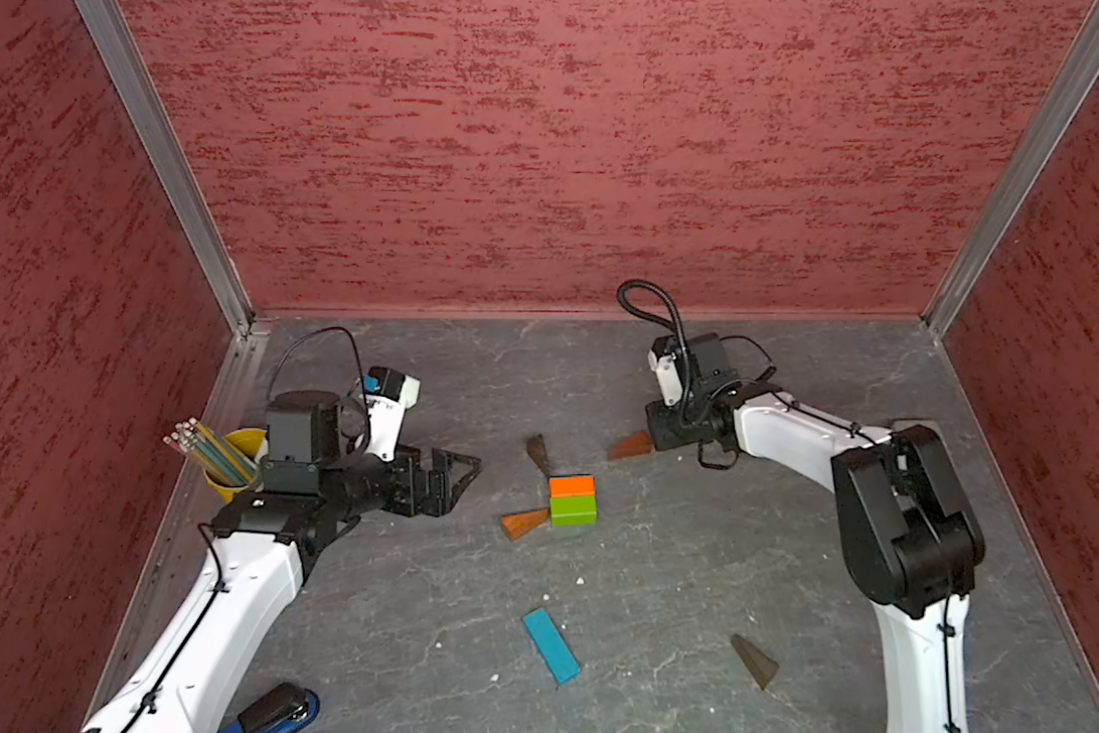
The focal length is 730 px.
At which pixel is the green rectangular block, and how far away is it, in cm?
(564, 510), 96.8 cm
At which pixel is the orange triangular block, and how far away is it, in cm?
(516, 526), 96.0 cm
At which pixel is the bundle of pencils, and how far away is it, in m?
(218, 453), 0.891 m
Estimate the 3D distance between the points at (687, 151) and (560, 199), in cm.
19.5
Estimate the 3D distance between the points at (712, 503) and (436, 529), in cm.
38.1
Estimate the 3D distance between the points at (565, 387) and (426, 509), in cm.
45.0
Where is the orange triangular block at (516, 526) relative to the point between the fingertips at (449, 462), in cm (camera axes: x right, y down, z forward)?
6.9, 9.8, 13.5
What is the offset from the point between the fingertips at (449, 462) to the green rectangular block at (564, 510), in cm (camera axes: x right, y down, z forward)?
13.1, 7.9, 14.3
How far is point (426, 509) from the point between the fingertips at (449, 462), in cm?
9.6
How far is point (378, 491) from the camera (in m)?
0.714
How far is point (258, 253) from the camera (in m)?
1.172
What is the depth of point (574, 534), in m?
0.982
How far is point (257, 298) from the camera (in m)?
1.251
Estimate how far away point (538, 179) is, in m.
1.050
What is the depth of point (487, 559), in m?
0.954
